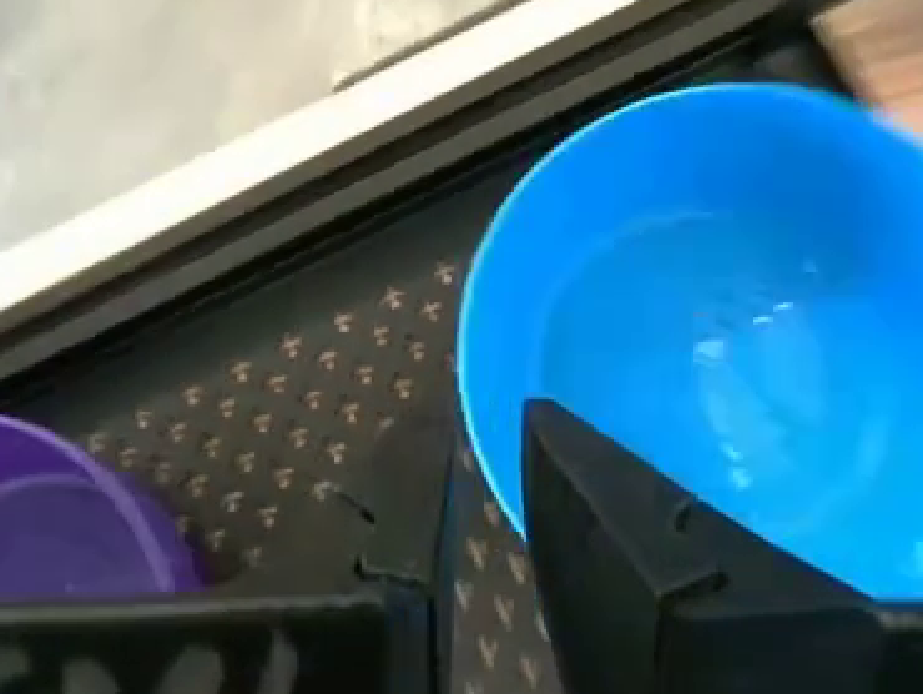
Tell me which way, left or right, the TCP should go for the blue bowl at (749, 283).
Right
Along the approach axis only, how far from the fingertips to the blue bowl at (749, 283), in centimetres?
About 10.4 cm
